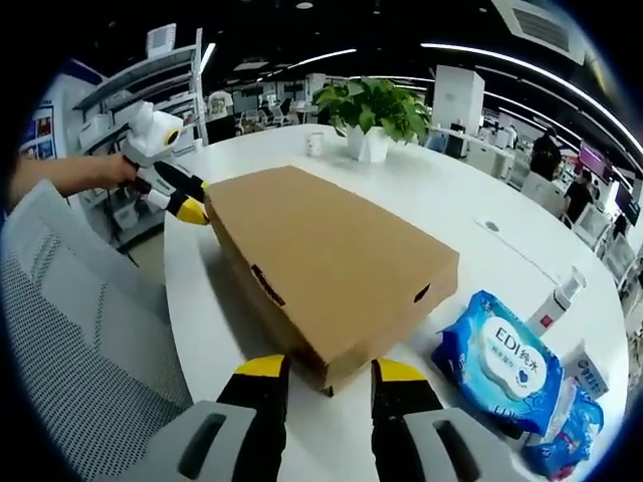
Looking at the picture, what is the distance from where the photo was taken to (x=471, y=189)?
0.55 meters

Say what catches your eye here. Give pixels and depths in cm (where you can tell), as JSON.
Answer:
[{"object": "slim bottle", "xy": [563, 299]}, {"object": "box", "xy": [322, 266], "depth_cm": 14.0}, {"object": "grey mesh chair", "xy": [69, 341]}]

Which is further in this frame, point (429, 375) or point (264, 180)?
point (264, 180)

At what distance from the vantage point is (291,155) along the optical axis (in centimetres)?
71.8

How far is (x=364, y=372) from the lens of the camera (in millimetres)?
181

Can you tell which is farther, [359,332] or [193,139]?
[193,139]

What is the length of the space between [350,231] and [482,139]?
17.265 feet

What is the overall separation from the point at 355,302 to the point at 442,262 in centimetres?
8.1

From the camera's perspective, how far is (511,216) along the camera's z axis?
44.0cm

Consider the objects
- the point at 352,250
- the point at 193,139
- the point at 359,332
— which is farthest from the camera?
the point at 193,139

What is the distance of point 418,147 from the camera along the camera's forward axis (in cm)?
96.9

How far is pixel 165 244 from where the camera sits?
0.33 m

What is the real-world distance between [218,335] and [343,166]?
571 mm

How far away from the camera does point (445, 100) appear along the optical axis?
349.1 centimetres

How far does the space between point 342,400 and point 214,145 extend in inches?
60.58

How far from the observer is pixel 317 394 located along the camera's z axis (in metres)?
0.16

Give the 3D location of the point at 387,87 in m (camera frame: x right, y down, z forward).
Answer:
(0.164, -0.494, 0.450)

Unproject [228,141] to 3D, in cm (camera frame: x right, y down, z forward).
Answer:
(-68.9, -79.9, 115.9)
